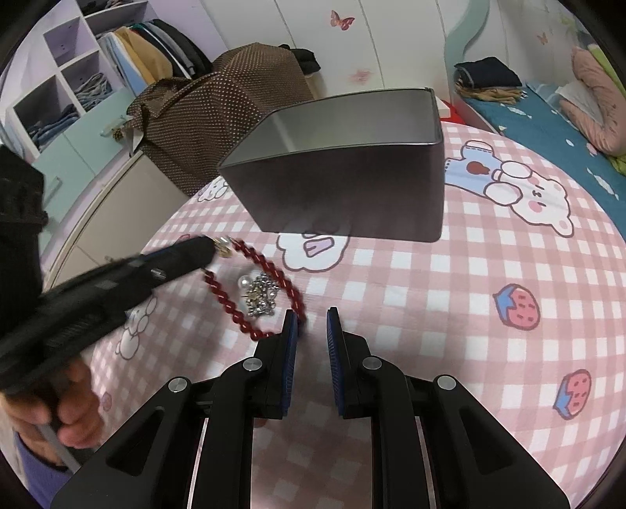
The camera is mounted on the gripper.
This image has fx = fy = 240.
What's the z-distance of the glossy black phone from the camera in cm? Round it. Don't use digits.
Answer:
glossy black phone not found
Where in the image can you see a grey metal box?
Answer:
(352, 192)
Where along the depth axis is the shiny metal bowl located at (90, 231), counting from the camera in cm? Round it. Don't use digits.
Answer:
no shiny metal bowl in this image
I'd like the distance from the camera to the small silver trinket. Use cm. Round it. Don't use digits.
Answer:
sixteen centimetres
